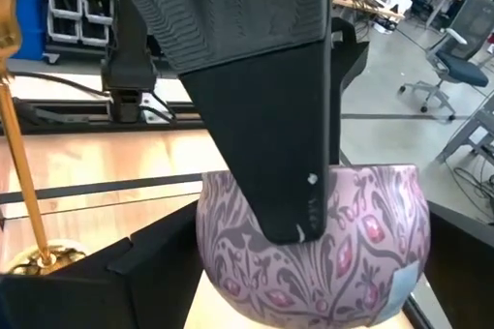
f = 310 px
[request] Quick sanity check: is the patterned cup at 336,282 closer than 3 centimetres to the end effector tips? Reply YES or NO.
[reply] NO
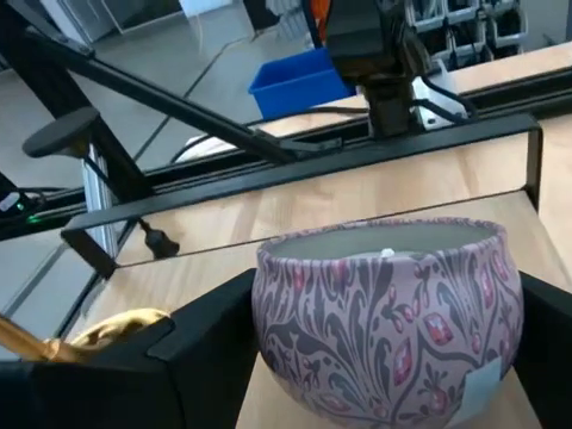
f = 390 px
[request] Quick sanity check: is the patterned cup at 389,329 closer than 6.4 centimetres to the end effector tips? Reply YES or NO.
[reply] YES
